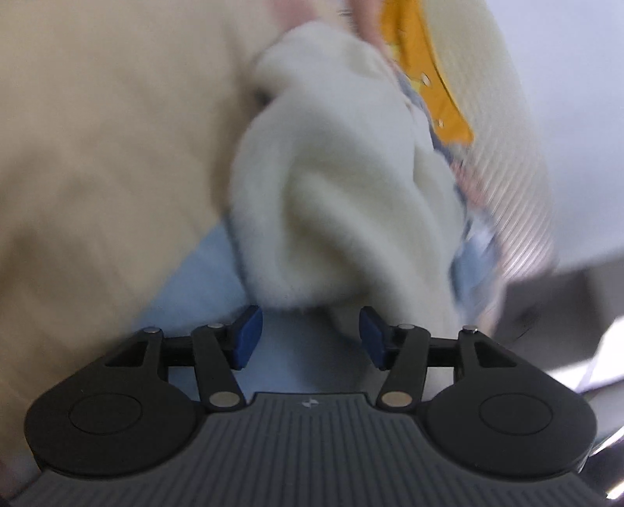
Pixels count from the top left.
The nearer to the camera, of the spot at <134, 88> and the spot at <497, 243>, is the spot at <134, 88>.
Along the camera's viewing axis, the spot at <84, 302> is 3.2 inches out.
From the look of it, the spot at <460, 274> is 30.9 inches from the camera.
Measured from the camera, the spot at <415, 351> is 3.3 inches away.
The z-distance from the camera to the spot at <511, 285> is 55.1 inches.
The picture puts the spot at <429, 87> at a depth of 33.6 inches.
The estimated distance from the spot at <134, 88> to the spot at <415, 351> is 6.7 inches.
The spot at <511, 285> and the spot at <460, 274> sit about 37.9 inches from each other.
